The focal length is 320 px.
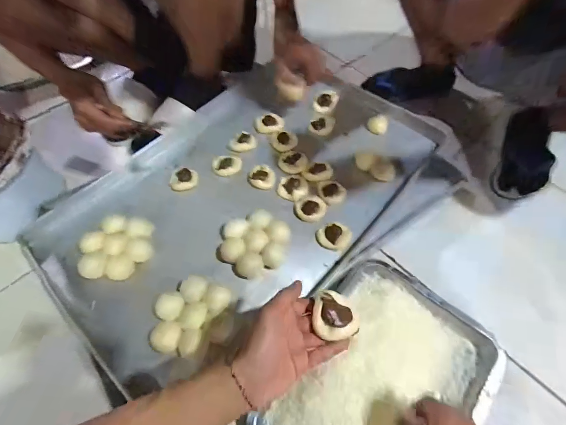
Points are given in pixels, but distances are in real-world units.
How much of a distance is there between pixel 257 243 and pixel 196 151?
0.252 meters

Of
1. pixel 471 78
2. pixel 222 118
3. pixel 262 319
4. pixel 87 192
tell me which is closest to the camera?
pixel 262 319

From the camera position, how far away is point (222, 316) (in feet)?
1.602

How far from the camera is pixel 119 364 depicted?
47.0 centimetres

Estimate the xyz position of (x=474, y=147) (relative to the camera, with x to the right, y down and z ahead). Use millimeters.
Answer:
(447, -151, 751)

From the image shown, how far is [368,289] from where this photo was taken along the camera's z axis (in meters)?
0.543

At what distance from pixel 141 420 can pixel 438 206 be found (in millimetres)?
619

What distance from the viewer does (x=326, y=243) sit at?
1.813ft

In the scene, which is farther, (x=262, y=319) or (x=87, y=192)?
(x=87, y=192)

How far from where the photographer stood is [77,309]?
1.640 feet

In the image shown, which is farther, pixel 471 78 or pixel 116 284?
pixel 471 78

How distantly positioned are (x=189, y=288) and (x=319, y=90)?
52.2cm

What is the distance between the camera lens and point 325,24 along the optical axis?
114.6cm

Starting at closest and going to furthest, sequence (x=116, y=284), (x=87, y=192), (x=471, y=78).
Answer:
(x=116, y=284) → (x=87, y=192) → (x=471, y=78)

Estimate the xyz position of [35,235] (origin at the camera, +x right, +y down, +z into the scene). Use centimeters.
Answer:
(-42.7, 3.9, 55.4)

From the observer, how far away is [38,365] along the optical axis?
59.2 centimetres

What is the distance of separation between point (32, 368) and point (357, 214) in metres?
0.655

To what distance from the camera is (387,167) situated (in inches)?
24.65

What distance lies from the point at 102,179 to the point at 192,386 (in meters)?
0.478

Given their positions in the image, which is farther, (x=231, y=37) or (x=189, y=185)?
(x=231, y=37)

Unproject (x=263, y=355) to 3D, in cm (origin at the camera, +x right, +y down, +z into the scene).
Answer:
(-1.9, 14.1, 31.8)

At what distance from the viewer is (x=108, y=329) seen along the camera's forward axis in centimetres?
50.2

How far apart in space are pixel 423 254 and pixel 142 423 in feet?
1.836
